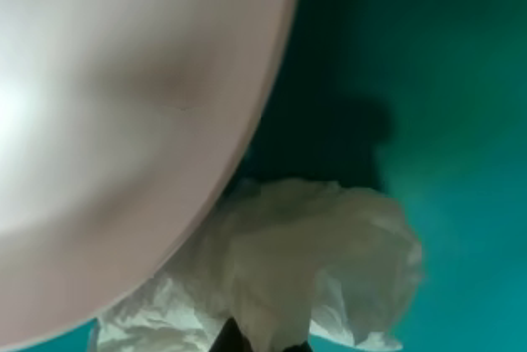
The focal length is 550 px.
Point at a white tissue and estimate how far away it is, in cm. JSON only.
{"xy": [300, 260], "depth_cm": 8.6}
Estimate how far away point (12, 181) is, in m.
0.11
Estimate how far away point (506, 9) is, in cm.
8.3
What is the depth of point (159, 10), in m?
0.09
